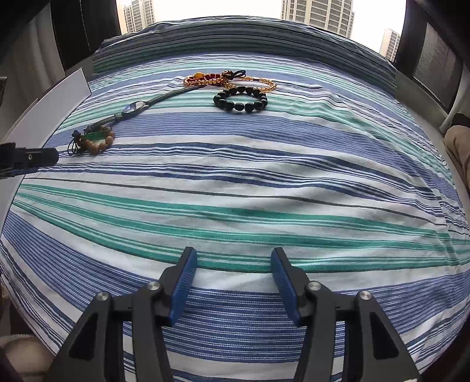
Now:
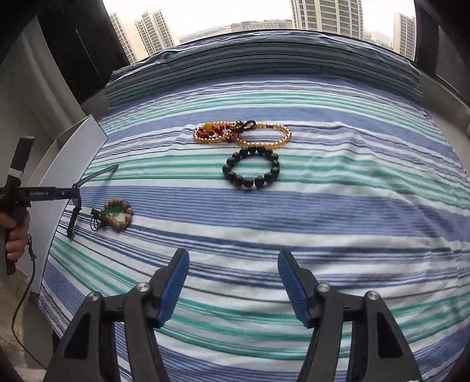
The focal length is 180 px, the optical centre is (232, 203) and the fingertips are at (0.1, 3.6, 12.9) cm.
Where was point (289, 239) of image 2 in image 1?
[281, 147]
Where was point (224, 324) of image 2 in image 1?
[218, 227]
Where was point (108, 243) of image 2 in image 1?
[81, 167]
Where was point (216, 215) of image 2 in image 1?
[206, 128]
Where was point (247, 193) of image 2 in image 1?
[237, 115]
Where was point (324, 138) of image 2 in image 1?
[305, 92]
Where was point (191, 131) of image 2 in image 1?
[180, 80]
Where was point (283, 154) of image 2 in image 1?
[269, 96]
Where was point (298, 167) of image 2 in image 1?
[284, 104]
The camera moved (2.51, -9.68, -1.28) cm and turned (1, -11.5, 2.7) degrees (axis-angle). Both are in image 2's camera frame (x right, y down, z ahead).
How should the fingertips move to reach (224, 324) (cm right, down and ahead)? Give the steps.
Same point in image 1: (218, 227)
Lens distortion: too large to triangulate
Depth ≈ 14.6 cm
Right of the camera ≈ -0.8 cm
Down from the camera ≈ 11.7 cm
Offset = (right, down, depth) - fingertips = (-0.8, 11.7, 14.6) - (0.1, 3.6, 12.9) = (-0.9, 8.1, 1.7) cm
Between the fingers? no
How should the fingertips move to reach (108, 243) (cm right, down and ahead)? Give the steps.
Same point in image 1: (81, 167)
Lens distortion: too large to triangulate
Depth ≈ 22.3 cm
Right of the camera ≈ -18.9 cm
Down from the camera ≈ 6.1 cm
Offset = (right, down, depth) - fingertips = (-18.9, 6.1, 22.3) - (0.1, 3.6, 12.9) = (-19.0, 2.5, 9.4) cm
Between the fingers? no
